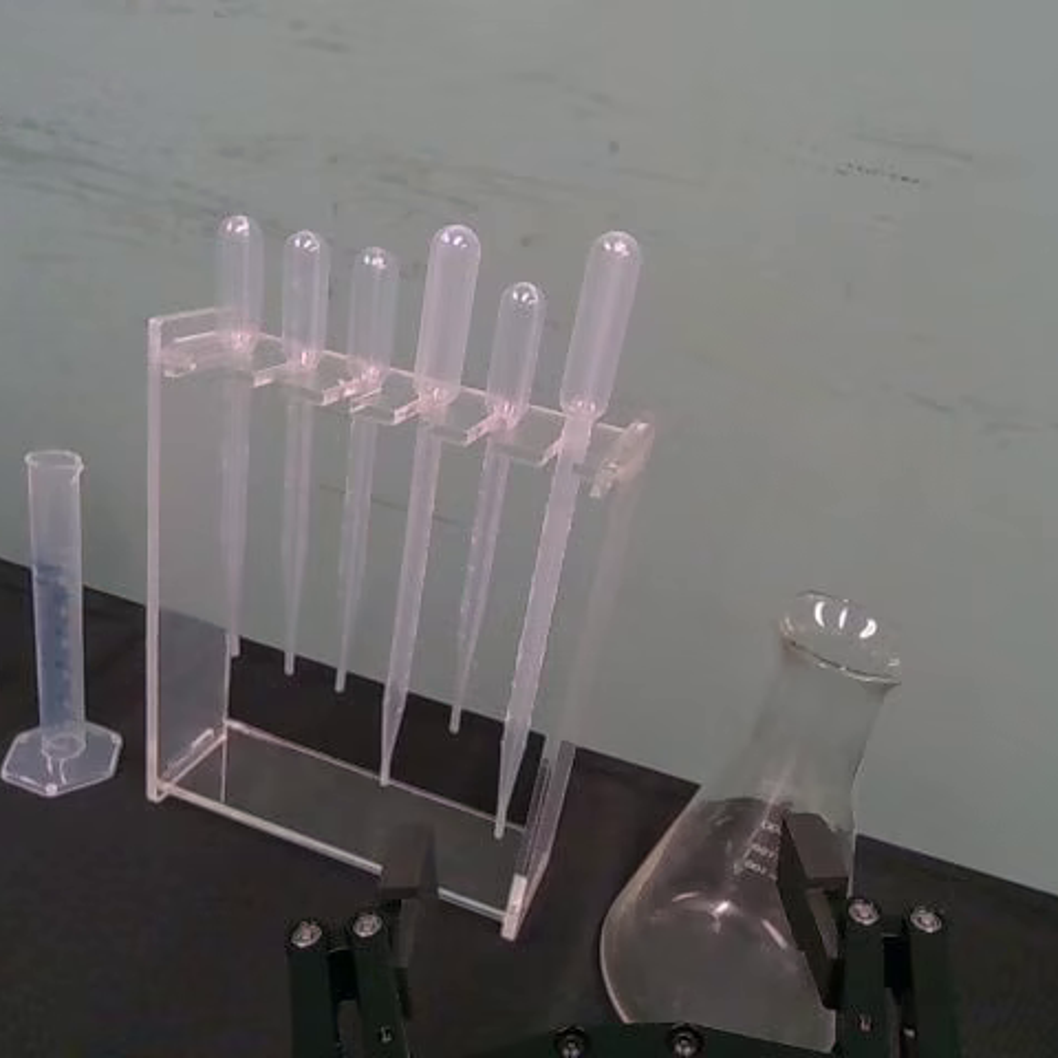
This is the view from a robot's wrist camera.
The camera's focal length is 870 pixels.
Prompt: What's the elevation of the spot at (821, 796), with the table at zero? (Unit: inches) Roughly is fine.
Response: 4

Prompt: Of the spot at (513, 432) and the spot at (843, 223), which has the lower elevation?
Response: spot at (513, 432)

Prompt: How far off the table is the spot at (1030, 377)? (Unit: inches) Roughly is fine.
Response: 7

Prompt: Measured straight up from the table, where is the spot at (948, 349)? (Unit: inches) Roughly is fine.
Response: 7

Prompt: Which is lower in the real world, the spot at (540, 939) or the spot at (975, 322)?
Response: spot at (540, 939)

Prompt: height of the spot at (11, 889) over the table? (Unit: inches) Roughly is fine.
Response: 0

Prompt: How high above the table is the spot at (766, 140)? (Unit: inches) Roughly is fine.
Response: 11

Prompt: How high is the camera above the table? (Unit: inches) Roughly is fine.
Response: 10

